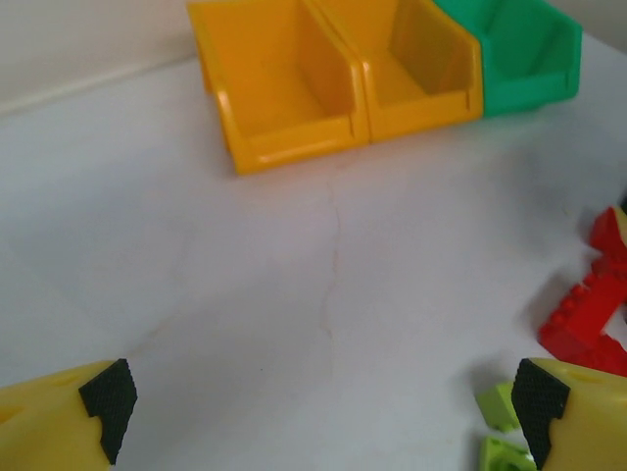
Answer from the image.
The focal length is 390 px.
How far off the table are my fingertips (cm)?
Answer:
Roughly 16.2 cm.
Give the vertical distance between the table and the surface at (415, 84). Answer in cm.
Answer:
Roughly 0.0 cm.
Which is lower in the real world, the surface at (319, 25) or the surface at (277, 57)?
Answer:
The surface at (277, 57).
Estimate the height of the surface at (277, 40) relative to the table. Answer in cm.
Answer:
Roughly 3.8 cm.
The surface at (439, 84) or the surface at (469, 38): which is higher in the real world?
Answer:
The surface at (469, 38).
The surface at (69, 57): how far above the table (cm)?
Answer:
Roughly 2.5 cm.
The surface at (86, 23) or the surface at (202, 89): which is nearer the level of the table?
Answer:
The surface at (202, 89).
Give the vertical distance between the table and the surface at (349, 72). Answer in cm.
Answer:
Roughly 7.3 cm.
